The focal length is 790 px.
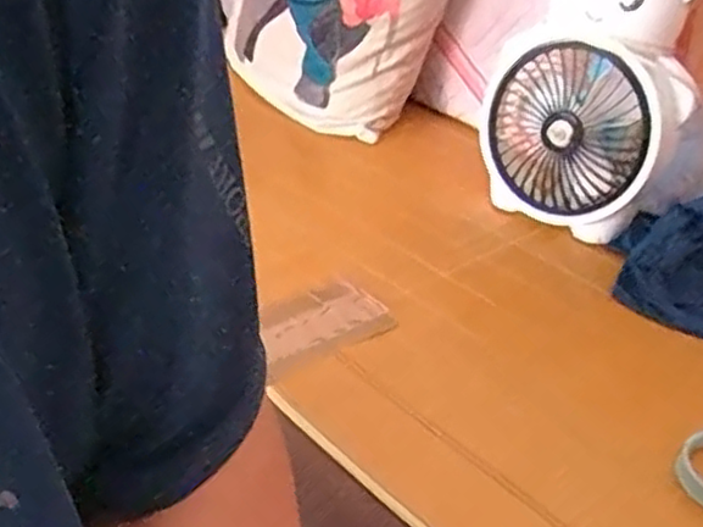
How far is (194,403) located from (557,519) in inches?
14.06

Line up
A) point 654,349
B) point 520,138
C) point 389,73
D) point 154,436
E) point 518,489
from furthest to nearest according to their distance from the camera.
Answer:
1. point 389,73
2. point 520,138
3. point 654,349
4. point 518,489
5. point 154,436

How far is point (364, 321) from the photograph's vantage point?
0.758 metres

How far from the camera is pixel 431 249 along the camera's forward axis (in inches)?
36.06

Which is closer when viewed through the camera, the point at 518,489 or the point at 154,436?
the point at 154,436

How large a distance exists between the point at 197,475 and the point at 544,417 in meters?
0.417

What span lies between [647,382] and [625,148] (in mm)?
282

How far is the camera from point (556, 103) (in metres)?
0.921

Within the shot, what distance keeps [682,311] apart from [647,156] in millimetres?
170

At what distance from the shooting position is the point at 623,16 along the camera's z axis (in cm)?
82.6

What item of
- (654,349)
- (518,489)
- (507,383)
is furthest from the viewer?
(654,349)

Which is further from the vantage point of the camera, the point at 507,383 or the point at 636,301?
the point at 636,301

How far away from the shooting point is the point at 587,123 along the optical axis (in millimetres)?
913

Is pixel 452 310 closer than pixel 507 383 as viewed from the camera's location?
No

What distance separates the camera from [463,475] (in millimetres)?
603

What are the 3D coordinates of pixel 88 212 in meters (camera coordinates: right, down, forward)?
(-0.086, -0.016, 0.266)

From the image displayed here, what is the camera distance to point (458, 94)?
1190mm

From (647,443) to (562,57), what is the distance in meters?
0.452

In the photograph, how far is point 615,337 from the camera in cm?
78.7

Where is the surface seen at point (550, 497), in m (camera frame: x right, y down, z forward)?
(0.149, 0.175, 0.576)

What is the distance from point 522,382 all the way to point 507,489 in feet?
0.466

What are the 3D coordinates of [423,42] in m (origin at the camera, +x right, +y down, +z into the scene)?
(0.102, -0.304, 1.161)

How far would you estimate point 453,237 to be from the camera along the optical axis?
0.938 meters
